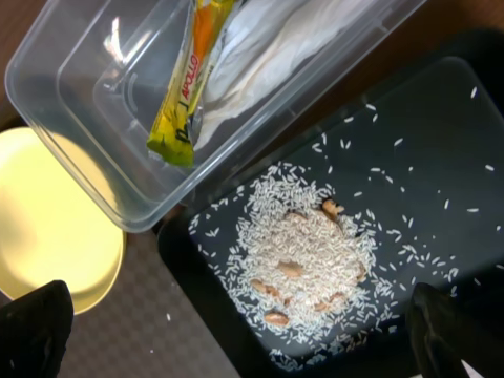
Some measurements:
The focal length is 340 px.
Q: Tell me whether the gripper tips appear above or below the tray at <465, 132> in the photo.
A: Below
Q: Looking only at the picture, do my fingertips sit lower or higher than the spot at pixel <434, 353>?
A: Higher
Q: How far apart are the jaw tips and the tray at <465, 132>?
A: About 223mm
